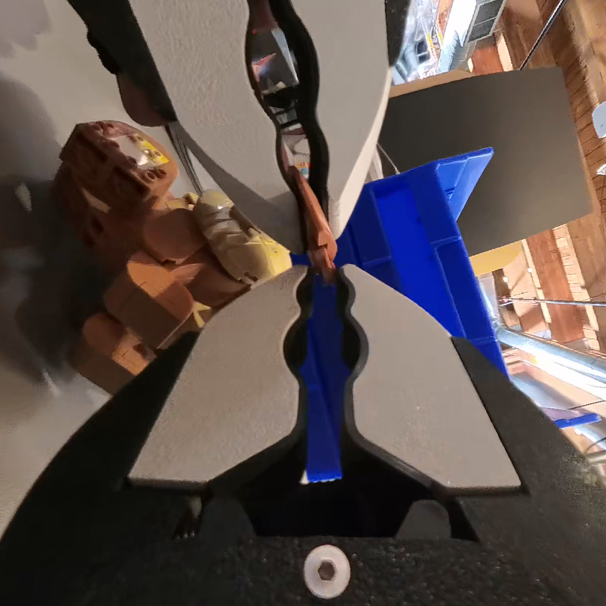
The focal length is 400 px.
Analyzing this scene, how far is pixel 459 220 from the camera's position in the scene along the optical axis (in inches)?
25.40

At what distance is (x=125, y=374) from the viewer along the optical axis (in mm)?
137

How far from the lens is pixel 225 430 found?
73 millimetres

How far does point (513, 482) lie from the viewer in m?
0.063

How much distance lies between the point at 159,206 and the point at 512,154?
2.273ft

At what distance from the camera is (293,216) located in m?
0.123

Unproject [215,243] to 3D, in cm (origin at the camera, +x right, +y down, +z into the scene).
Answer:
(-3.0, -2.1, 14.1)

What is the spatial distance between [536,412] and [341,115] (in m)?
0.091

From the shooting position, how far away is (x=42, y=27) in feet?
0.605

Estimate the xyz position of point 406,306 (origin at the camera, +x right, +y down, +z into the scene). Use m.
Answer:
(0.028, 0.001, 0.105)

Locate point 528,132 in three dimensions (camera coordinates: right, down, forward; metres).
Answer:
(0.406, -0.307, 0.678)

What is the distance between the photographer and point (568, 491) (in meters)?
0.062

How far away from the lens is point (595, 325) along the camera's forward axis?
162.31 inches

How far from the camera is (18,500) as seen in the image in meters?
0.117

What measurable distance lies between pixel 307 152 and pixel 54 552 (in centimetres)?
37.9

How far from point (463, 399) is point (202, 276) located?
10.0 centimetres
